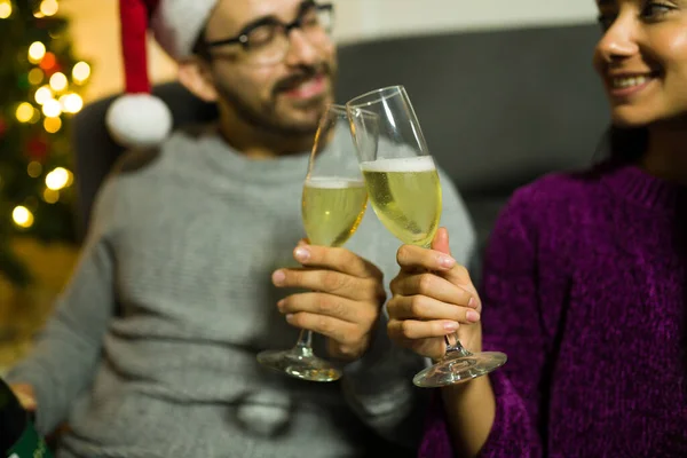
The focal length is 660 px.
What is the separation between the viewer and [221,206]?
142cm

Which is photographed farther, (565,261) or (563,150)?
(563,150)

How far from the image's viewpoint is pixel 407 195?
0.83 meters

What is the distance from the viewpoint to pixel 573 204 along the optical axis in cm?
115

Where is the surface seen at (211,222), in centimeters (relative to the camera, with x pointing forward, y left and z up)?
(141, 28, 1)

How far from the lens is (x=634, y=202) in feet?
3.58

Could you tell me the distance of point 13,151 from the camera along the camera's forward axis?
2619 millimetres

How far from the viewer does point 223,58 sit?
147 centimetres

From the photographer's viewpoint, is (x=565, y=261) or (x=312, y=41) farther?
(x=312, y=41)

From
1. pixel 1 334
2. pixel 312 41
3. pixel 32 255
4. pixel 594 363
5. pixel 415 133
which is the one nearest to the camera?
pixel 415 133

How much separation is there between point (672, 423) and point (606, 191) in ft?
1.27

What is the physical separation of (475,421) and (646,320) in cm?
31

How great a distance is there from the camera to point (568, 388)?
3.53ft

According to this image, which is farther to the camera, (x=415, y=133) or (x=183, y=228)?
(x=183, y=228)

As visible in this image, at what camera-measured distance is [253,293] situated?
1.33m

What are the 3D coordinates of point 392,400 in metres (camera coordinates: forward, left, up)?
(1.15, -0.08, -0.30)

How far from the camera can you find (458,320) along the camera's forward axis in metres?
0.84

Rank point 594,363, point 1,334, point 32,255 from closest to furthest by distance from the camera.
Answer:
point 594,363
point 1,334
point 32,255

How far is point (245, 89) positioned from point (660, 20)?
834 millimetres

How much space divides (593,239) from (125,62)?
1.07 meters

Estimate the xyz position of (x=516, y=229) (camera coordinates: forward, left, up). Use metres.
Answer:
(1.18, -0.31, 0.00)

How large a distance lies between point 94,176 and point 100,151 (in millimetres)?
70

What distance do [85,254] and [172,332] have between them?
1.19ft
